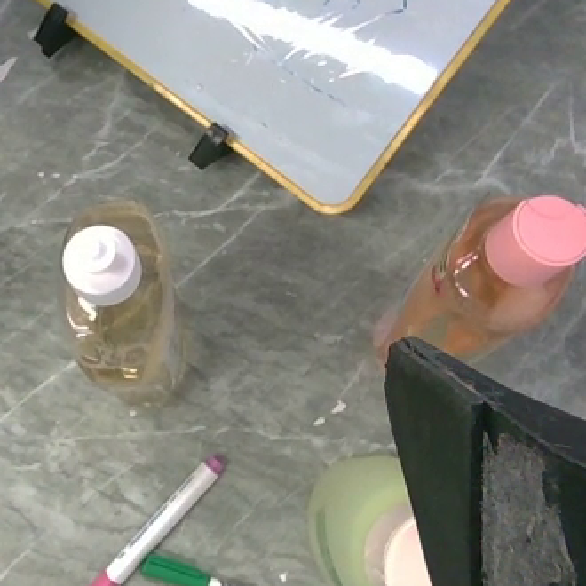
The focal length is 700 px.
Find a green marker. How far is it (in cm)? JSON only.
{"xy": [169, 570], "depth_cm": 40.9}
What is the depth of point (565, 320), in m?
0.456
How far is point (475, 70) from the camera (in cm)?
50.9
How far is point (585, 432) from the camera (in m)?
0.093
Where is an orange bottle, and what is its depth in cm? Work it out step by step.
Location: (501, 272)
Opposite edges: (441, 248), (532, 327)
Span in pixels = sqrt((532 - 441)**2 + (327 - 248)**2) = 121 px
Real span ~ 5.1 cm
Distance = focal length * real span / span in pixels = 700 * 5.1 / 121 = 29.5 cm
